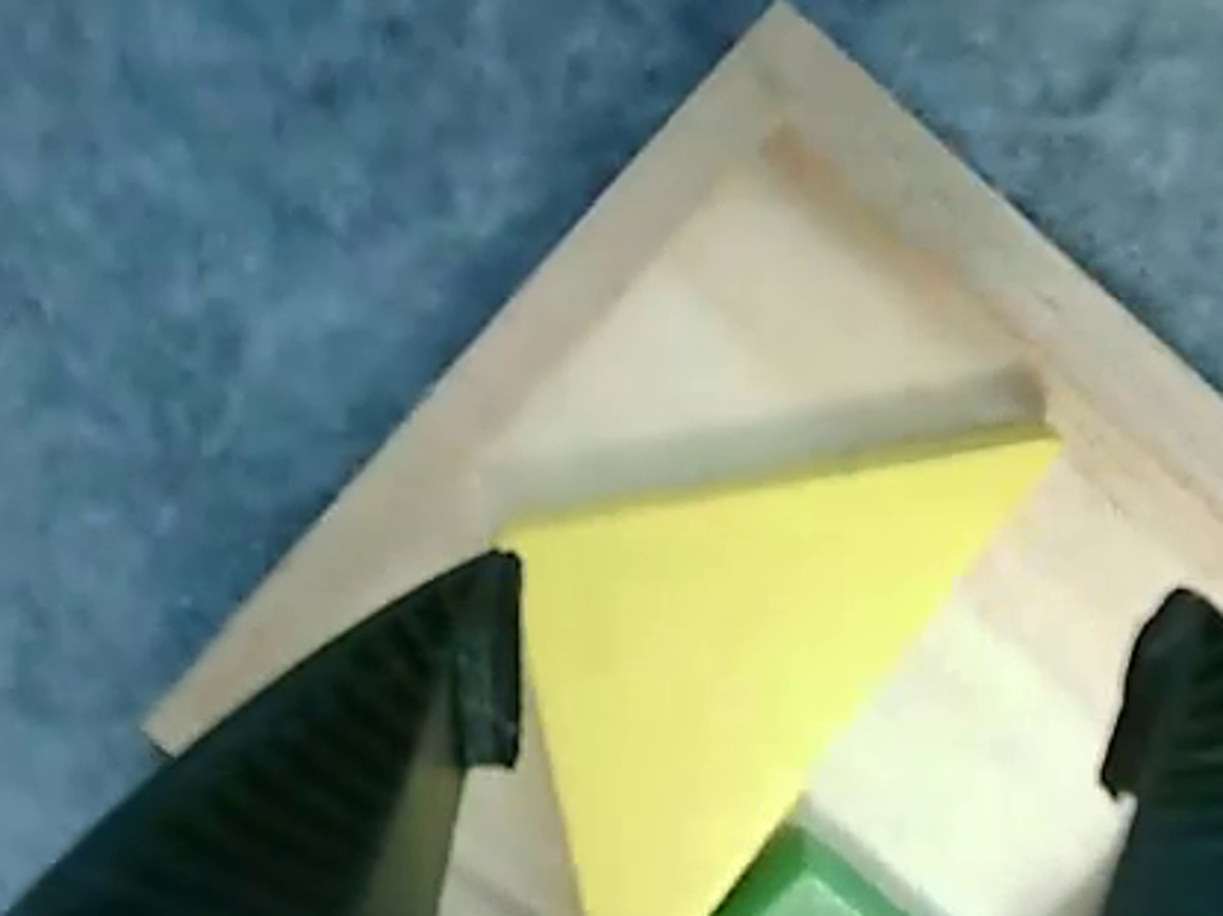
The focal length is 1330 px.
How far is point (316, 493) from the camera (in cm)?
17.1
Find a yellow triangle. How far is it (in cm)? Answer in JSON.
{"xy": [714, 625], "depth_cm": 16.3}
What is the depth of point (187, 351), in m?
0.168
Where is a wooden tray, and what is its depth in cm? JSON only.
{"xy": [794, 287], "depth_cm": 16.3}
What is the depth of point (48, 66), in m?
0.163
